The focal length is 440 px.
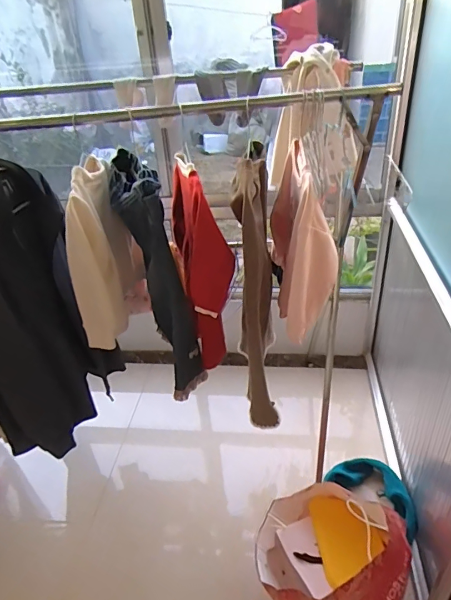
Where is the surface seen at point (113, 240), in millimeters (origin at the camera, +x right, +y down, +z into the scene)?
(-308, -164, 1203)

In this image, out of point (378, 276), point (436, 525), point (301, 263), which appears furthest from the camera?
point (378, 276)

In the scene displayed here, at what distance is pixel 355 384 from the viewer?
2621mm

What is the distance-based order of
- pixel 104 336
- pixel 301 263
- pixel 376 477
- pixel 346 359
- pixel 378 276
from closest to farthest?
pixel 301 263
pixel 104 336
pixel 376 477
pixel 378 276
pixel 346 359

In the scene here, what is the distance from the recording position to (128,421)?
196.4 cm

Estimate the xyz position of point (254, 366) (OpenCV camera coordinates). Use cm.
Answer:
(7.6, 17.2, 113.2)

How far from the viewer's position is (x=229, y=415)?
8.429 feet

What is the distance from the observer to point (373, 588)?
103.1 centimetres

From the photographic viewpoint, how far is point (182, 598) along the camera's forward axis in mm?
1441

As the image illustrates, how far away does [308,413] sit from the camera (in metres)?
2.431

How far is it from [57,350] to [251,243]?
67.9 centimetres

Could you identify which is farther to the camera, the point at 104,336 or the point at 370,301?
the point at 370,301

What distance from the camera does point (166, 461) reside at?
223.2 cm

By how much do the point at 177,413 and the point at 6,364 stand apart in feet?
3.770

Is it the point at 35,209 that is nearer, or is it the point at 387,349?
the point at 35,209

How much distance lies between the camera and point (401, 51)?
1429 millimetres

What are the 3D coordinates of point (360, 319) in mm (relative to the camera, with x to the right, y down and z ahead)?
(625, 89, 2025)

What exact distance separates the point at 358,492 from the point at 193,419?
3.296 feet

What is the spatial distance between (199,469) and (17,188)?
1857 mm

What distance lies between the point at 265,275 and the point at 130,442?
4.245 feet

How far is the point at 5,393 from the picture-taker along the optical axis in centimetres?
119.6

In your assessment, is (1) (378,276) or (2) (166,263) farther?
(1) (378,276)

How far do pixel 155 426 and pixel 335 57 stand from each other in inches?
65.84
